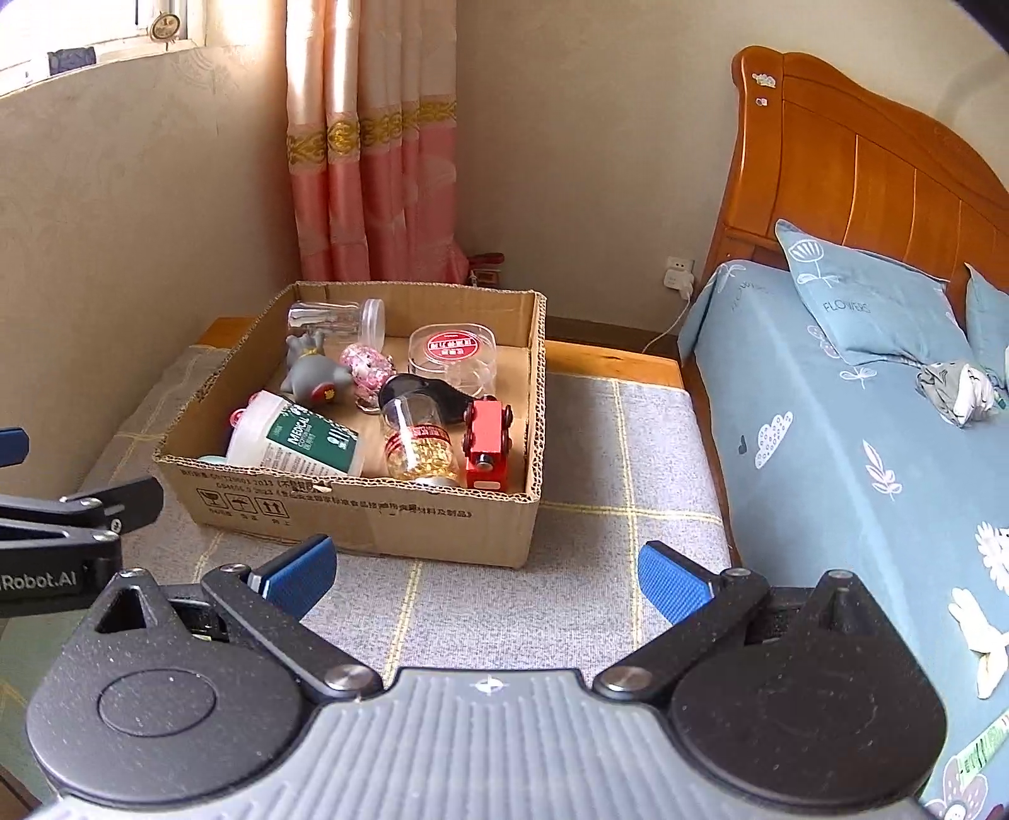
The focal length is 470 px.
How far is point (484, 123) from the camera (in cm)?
106.4
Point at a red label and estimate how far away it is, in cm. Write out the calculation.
Location: (449, 345)
Edges: (426, 346), (479, 346)
Span in pixels = 479 - 426 = 53 px
Physical span ≈ 4.4 cm
Depth = focal length * physical span / span in pixels = 470 * 4.4 / 53 = 39.0 cm
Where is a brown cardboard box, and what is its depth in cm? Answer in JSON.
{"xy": [369, 513], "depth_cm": 26.7}
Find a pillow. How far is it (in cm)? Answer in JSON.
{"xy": [877, 308], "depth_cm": 79.7}
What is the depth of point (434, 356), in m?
0.374
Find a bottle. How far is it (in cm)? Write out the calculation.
Location: (418, 445)
Edges: (384, 449), (449, 436)
Span in pixels = sqrt((449 - 384)^2 + (449 - 436)^2) = 66 px
Physical span ≈ 4.5 cm
Depth = focal length * physical span / span in pixels = 470 * 4.5 / 66 = 32.0 cm
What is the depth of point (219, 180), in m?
0.475
